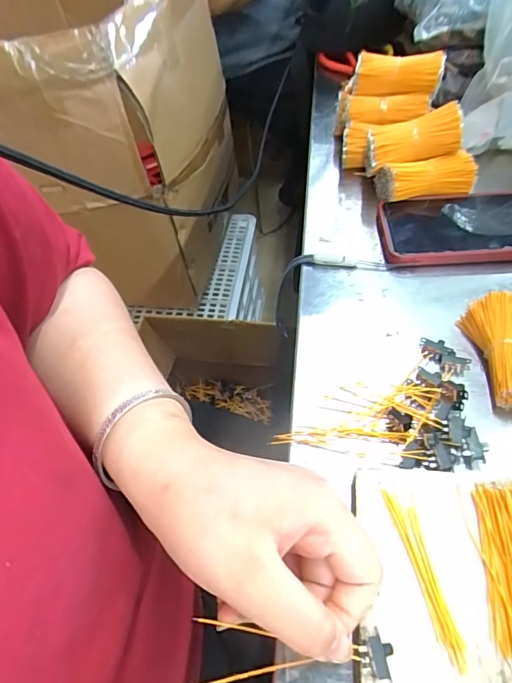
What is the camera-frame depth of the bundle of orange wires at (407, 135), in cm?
40.0
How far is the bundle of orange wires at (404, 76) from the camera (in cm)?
43.1
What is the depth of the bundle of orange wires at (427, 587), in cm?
21.7
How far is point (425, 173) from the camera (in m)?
0.389
